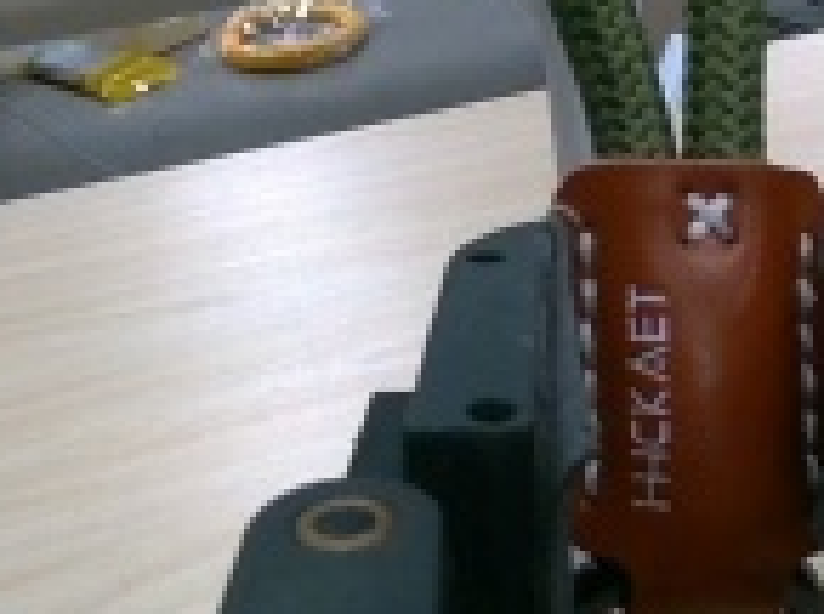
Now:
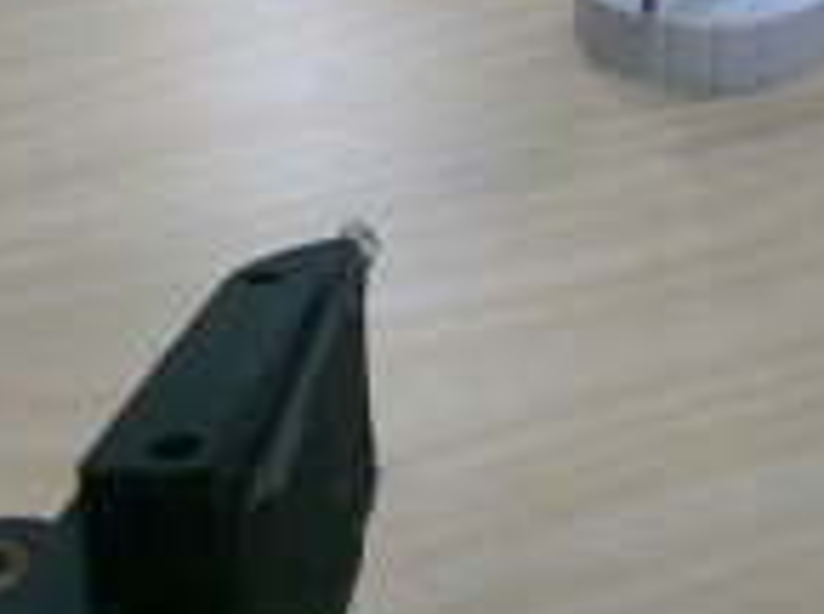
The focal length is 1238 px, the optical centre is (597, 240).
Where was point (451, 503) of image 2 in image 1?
out of view
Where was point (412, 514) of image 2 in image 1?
out of view
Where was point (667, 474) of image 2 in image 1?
out of view
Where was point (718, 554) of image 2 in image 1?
out of view
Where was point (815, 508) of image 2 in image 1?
out of view
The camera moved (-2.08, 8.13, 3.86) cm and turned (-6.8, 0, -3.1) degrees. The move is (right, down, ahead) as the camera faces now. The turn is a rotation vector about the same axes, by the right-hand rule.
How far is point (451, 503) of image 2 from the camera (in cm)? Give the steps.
Same point in image 1: out of view, so can't triangulate
Estimated depth: about 17.1 cm
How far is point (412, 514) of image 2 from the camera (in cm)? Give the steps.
Same point in image 1: out of view, so can't triangulate
Estimated depth: about 17.0 cm
